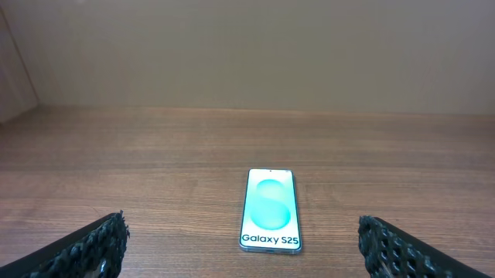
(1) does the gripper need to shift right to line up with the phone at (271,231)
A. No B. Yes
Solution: B
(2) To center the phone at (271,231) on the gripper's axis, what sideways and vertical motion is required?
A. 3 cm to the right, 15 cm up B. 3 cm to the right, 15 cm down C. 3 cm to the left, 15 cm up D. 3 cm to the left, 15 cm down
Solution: B
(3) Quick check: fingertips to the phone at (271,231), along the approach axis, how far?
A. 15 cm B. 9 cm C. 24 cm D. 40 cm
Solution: A
